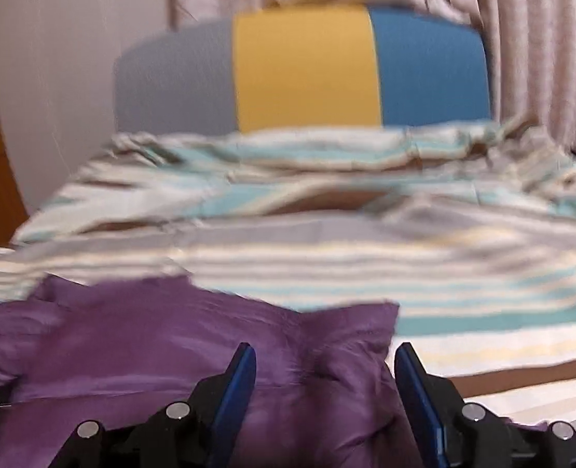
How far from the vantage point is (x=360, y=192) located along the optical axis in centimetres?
34.1

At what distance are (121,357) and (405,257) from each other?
0.740ft

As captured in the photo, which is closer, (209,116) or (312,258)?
(312,258)

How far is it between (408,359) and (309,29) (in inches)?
35.03

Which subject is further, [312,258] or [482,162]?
[482,162]

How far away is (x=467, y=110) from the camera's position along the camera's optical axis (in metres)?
0.798

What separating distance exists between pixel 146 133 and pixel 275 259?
2.427 ft

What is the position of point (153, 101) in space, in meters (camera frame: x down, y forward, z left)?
(-0.380, 0.798, 0.383)

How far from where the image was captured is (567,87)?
0.763 meters

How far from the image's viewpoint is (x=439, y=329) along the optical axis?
7.61 inches

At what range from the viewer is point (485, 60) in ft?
2.497

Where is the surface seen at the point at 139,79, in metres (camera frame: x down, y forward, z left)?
(-0.455, 0.784, 0.436)

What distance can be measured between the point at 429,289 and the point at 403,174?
50.3cm

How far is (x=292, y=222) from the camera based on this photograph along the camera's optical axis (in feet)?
1.069

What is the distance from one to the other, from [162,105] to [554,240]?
91.0 centimetres

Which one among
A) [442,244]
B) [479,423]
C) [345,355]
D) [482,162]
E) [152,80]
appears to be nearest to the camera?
[479,423]

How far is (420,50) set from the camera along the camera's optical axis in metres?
0.753

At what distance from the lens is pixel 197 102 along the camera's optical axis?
2.609ft

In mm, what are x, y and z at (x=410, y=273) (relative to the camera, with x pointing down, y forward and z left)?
(30, 244, -98)

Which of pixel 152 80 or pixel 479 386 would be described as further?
pixel 152 80

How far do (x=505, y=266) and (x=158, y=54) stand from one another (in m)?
0.957

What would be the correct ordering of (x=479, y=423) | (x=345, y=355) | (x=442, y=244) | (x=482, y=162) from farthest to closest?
1. (x=482, y=162)
2. (x=442, y=244)
3. (x=345, y=355)
4. (x=479, y=423)

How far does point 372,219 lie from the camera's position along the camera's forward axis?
30.6 cm
